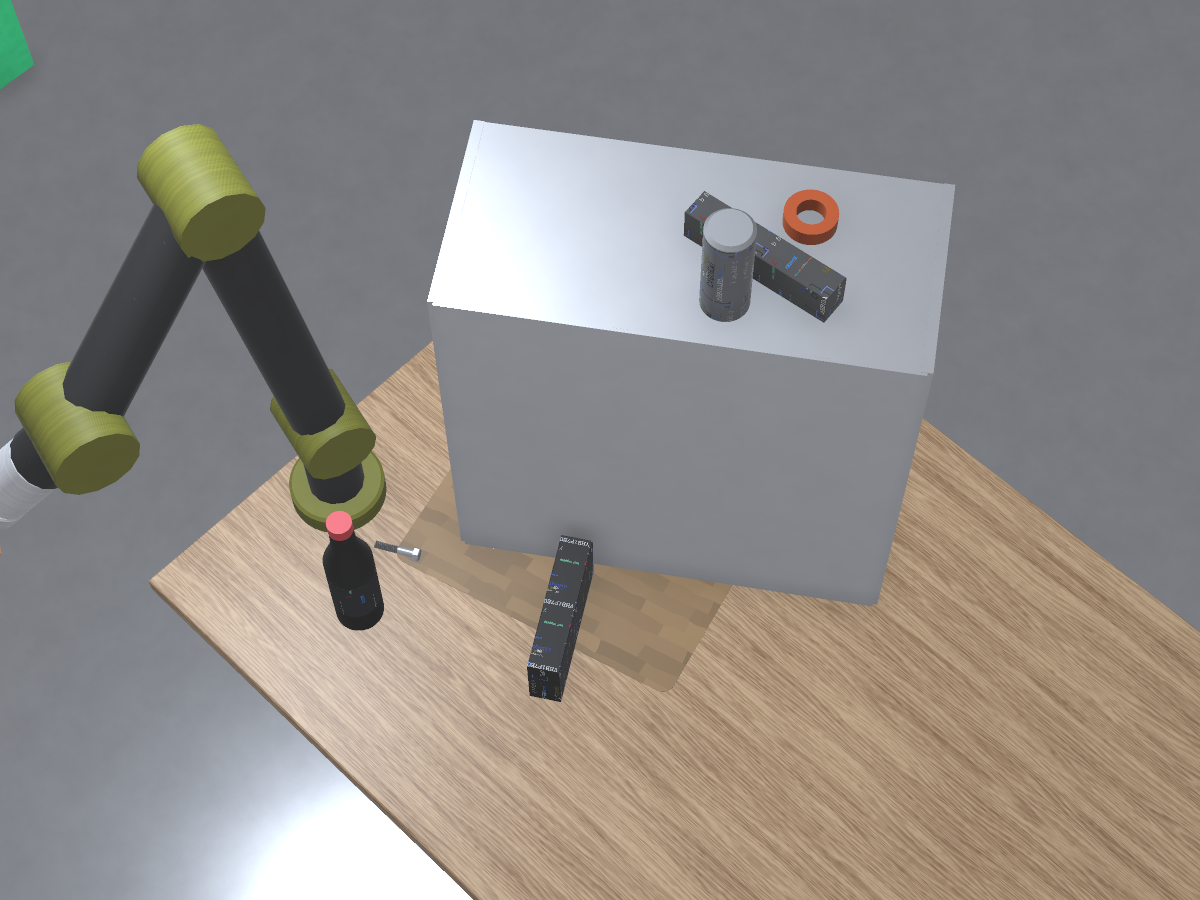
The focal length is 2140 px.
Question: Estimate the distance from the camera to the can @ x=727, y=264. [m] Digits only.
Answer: 2.11

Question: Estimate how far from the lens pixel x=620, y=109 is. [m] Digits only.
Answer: 4.14

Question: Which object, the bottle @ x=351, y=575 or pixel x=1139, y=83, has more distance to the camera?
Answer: pixel x=1139, y=83

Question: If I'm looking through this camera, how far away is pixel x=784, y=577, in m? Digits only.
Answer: 2.62

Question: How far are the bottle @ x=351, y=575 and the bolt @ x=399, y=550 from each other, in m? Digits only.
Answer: 0.17

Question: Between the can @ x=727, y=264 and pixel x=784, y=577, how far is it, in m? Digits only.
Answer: 0.62

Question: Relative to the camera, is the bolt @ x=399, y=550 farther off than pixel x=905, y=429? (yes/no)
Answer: yes

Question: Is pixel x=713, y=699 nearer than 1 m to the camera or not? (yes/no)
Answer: no

